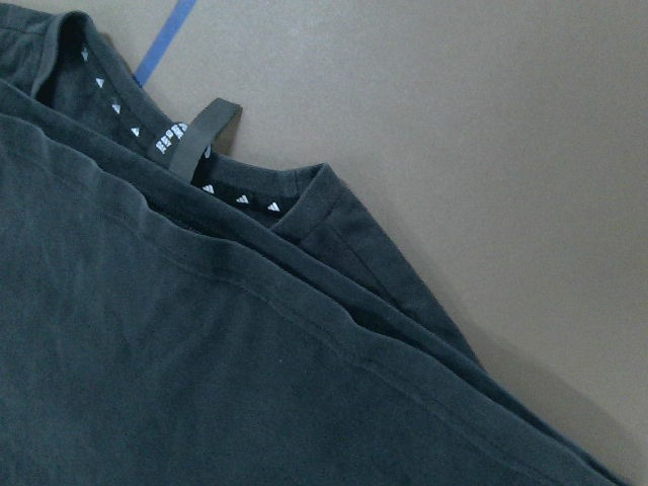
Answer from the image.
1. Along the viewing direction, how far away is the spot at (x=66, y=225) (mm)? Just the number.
274
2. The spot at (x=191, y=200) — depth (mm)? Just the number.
244
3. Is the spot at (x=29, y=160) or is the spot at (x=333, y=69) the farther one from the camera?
spot at (x=29, y=160)
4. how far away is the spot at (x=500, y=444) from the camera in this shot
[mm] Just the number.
198
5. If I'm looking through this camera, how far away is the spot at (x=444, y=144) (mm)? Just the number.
221
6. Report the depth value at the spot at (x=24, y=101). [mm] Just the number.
278
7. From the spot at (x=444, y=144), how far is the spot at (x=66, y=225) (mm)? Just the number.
218
